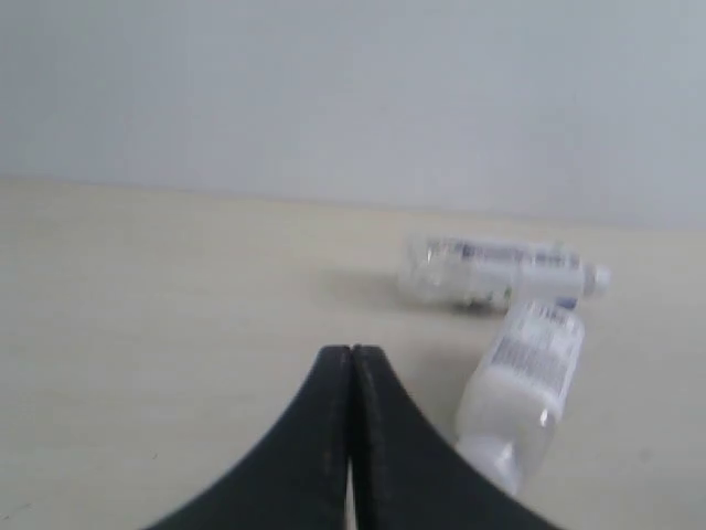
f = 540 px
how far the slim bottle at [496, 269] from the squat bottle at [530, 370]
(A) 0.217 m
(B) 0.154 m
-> (B)
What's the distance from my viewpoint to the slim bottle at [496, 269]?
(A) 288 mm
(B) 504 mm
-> (B)
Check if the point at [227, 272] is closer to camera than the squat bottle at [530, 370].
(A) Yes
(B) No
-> (B)
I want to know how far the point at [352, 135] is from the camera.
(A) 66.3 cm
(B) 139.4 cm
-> (A)
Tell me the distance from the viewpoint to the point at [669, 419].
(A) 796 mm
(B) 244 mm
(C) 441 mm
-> (C)
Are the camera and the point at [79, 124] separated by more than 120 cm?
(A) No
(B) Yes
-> (A)
